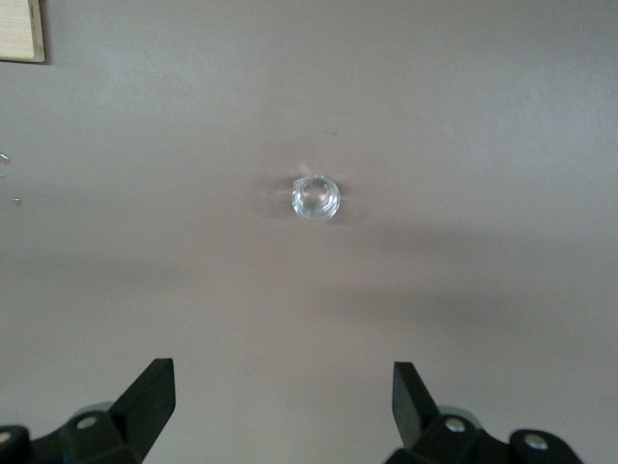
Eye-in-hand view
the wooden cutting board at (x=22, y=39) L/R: left
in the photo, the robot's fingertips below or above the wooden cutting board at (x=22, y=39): below
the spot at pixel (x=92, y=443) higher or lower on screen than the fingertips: lower
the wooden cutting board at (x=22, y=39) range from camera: 37.8 cm
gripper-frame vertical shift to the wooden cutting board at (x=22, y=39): up by 23.1 cm
